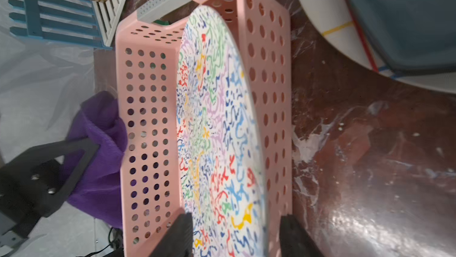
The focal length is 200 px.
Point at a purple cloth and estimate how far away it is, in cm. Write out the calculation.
Location: (96, 196)
Endpoints: (92, 215), (100, 92)
Span in the image = √((100 - 92)² + (215 - 92)²) = 123 px
Actual span ≈ 15.1 cm
Distance from the camera = focal length × actual span / span in the image = 200 × 15.1 / 123 = 24.6 cm
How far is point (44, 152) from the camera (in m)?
0.221
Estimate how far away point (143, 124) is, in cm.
28.4
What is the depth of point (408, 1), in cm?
11.4
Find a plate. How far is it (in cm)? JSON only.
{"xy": [222, 169], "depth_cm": 15.0}
